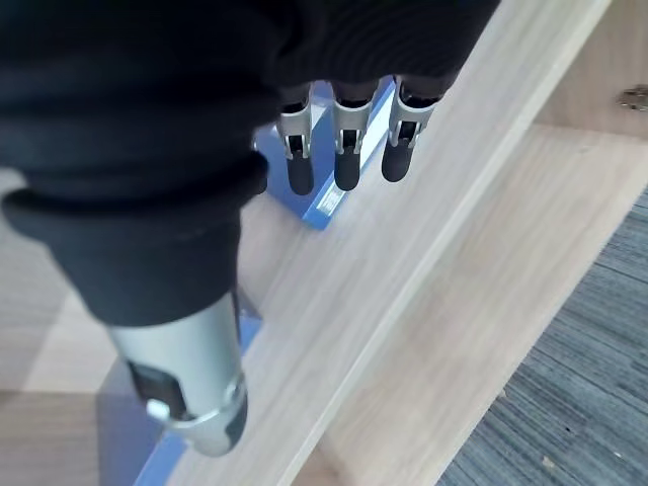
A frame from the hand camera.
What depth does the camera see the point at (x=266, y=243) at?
That's 35.7 centimetres.
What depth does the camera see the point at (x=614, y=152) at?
That's 49.2 centimetres.
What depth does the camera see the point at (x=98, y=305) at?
That's 6.3 centimetres.
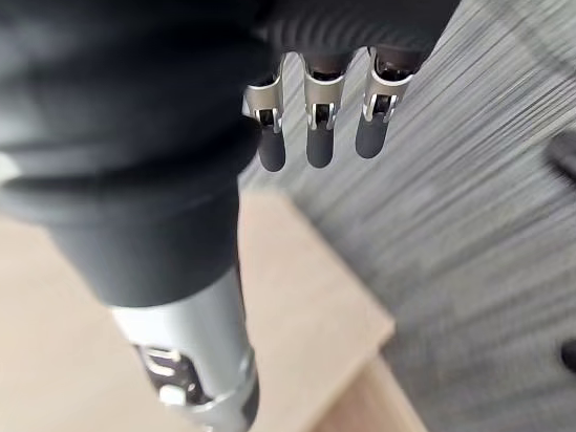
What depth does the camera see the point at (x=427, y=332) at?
That's 60.8 centimetres.
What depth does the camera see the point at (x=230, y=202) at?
That's 6.1 centimetres.
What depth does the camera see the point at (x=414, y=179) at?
That's 60.5 centimetres.
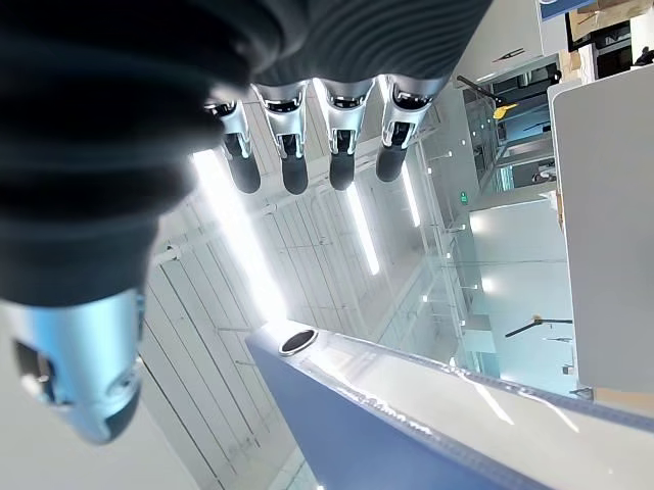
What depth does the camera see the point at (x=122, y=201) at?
That's 5.3 centimetres.
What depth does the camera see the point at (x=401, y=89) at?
That's 10.4 centimetres.
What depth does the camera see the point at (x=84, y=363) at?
That's 7.8 centimetres.
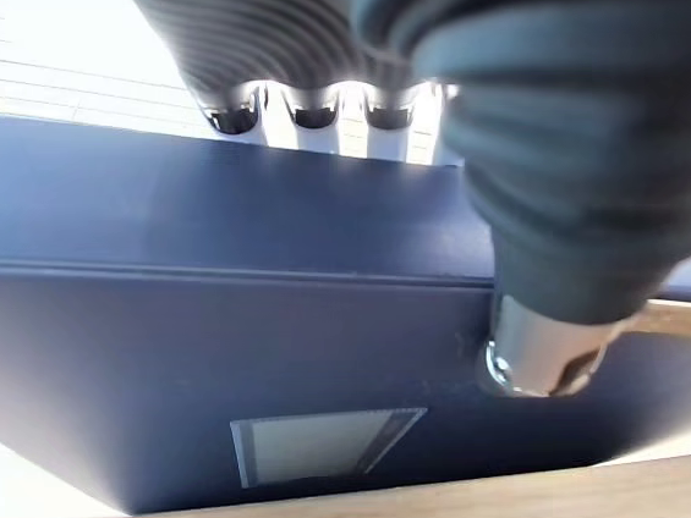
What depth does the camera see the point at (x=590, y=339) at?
That's 5.3 centimetres.
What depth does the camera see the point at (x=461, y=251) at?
That's 6.2 centimetres.
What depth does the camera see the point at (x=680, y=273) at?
That's 6.6 centimetres.
